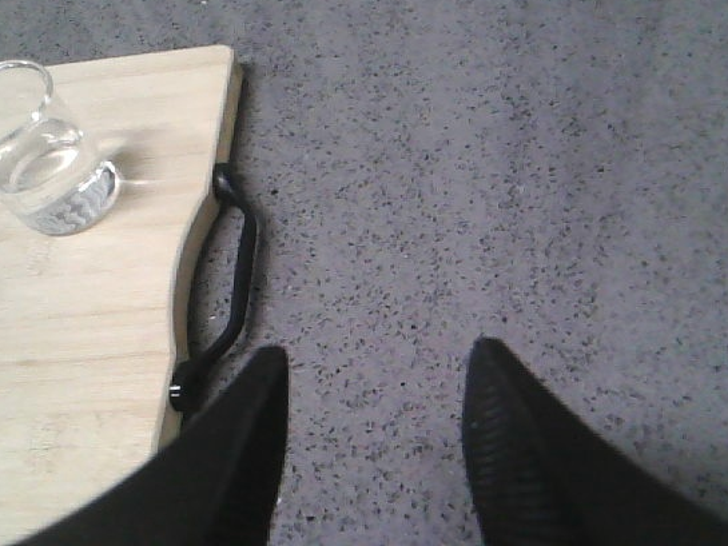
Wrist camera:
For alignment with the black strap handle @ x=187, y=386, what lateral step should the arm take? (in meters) 0.069 m to the left
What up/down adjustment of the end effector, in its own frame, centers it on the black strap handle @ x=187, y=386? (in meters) 0.070 m down
